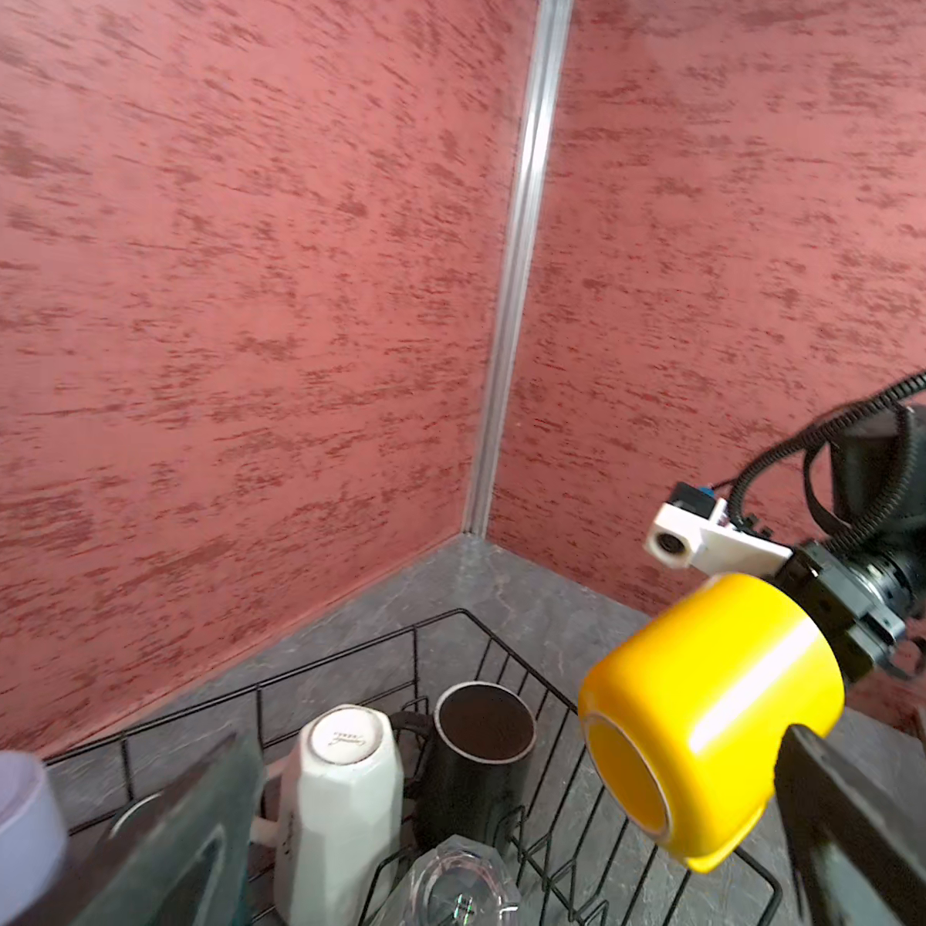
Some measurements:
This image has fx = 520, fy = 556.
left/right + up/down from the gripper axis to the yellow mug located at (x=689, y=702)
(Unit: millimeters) right 70 mm, down 83 mm
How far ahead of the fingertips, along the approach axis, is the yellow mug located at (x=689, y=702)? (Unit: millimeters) approx. 80 mm
